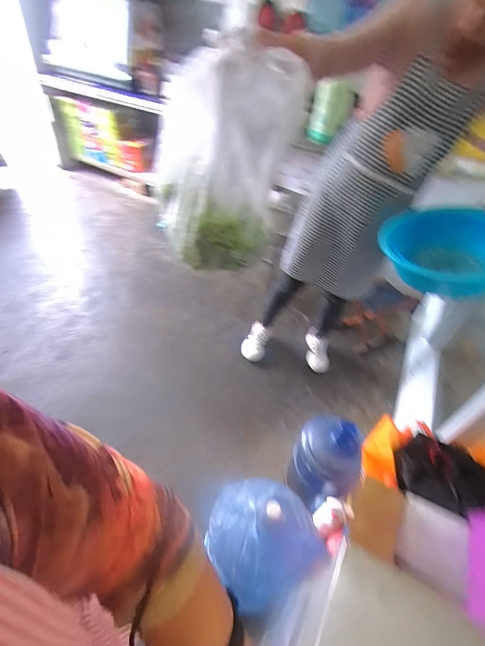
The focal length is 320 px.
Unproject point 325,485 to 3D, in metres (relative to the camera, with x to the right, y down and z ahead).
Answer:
(0.272, 0.532, 1.041)

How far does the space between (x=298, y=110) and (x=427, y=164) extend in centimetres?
52.3

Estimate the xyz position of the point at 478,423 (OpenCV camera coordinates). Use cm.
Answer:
(59.1, 25.2, 79.9)

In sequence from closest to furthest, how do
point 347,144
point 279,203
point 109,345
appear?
1. point 347,144
2. point 109,345
3. point 279,203

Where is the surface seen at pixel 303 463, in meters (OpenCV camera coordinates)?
(0.217, 0.498, 1.131)

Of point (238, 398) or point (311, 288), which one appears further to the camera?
point (311, 288)

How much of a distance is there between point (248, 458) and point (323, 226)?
997 mm

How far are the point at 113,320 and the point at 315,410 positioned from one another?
1217 mm

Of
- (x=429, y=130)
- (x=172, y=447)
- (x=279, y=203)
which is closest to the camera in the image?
(x=429, y=130)

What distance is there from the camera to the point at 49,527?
0.19 meters

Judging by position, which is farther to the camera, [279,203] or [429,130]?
[279,203]

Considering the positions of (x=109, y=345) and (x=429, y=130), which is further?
(x=109, y=345)

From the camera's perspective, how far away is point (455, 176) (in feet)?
5.69

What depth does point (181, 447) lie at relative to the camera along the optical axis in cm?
142.4

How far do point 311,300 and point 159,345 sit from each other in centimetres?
93.5

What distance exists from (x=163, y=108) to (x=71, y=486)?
108.28 inches

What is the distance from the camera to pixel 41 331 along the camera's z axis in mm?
1734

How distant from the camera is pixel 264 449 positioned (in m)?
1.35

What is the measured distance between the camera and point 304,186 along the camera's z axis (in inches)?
93.06

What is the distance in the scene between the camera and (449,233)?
994mm

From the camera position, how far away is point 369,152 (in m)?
1.04

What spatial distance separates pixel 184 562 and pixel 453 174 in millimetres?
2119

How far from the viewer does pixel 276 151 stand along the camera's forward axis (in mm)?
761
